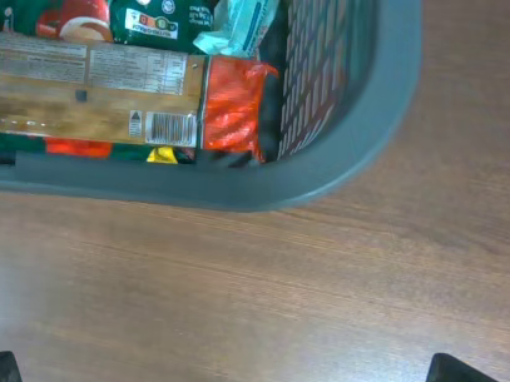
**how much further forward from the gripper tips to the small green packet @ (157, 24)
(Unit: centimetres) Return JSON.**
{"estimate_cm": 32.8}

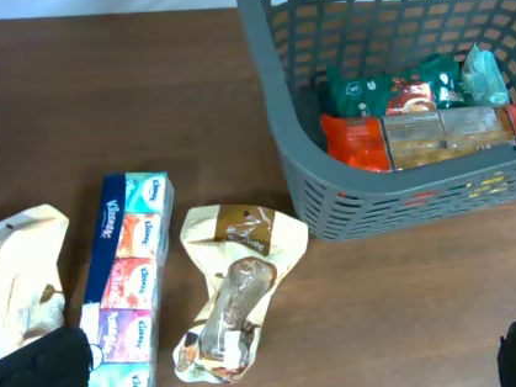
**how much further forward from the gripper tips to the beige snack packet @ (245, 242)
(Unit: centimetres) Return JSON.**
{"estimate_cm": 33.0}

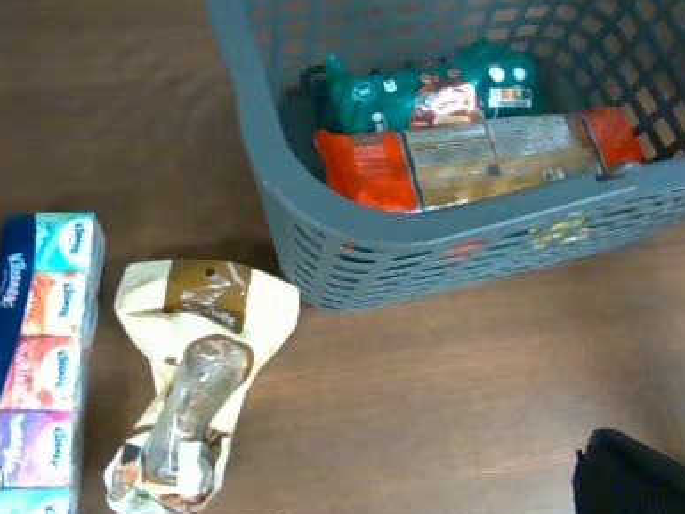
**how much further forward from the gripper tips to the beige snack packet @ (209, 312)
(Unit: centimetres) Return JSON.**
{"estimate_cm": 32.9}

